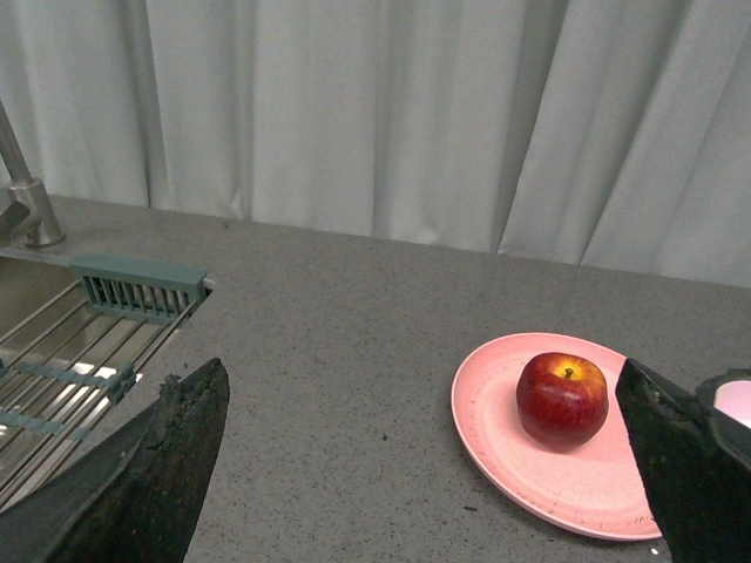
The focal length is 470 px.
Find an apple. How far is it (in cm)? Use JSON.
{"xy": [561, 387], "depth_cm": 39.1}
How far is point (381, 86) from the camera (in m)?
0.640
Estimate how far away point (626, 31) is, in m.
0.547
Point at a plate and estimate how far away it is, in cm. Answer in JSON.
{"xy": [584, 489], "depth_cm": 39.3}
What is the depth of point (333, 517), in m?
0.365
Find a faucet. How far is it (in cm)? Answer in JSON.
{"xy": [29, 216], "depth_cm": 67.1}
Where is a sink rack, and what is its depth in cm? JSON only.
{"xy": [82, 348], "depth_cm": 60.3}
